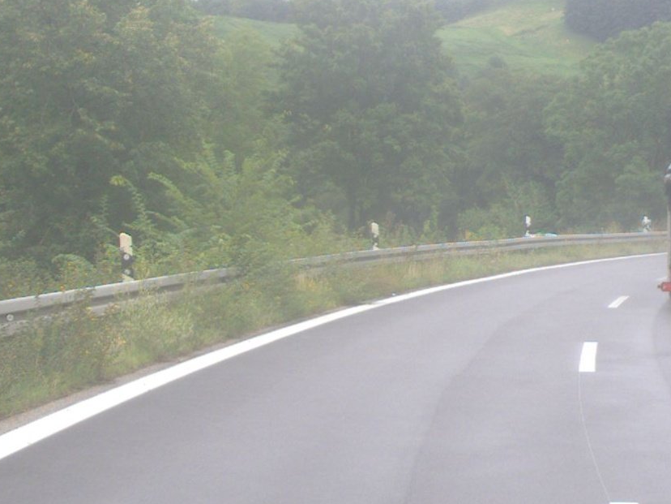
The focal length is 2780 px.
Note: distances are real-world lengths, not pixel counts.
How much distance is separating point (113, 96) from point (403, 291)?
480 inches

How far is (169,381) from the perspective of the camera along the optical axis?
75.6 ft

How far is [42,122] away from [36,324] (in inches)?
1335

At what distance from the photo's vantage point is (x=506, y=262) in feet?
210

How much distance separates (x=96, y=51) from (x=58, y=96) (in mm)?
1543

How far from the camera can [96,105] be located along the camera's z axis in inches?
2200

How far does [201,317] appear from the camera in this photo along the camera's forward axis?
2841cm

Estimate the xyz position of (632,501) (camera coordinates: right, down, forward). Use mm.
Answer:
(1503, 1253, 14036)

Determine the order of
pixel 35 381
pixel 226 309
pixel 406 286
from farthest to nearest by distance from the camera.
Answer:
pixel 406 286 → pixel 226 309 → pixel 35 381

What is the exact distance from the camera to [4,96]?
61.9m

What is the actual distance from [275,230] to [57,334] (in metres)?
15.1

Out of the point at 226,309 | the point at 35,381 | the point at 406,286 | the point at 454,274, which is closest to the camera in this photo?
the point at 35,381

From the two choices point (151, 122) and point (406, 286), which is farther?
point (151, 122)

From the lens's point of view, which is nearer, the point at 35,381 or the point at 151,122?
the point at 35,381

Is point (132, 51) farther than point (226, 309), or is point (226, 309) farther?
point (132, 51)

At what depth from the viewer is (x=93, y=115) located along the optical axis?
55.1 meters

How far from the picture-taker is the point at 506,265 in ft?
198

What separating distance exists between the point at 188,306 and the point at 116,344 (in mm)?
3648

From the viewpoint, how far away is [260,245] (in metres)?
37.5

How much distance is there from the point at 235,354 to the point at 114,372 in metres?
3.52

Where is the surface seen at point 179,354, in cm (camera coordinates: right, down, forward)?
(-151, 98, 2700)

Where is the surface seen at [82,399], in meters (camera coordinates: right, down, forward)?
(-1.88, 1.09, 20.68)

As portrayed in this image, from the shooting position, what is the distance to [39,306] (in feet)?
76.7
